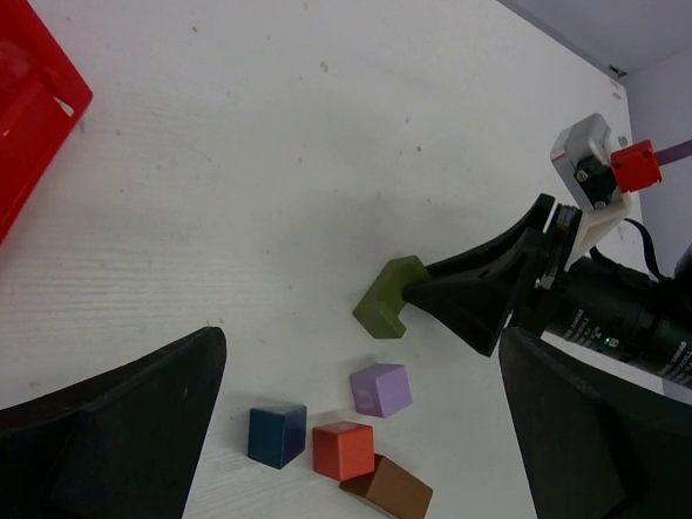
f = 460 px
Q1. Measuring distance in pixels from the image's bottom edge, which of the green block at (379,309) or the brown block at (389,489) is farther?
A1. The green block

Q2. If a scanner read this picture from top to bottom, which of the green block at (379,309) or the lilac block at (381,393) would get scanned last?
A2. The lilac block

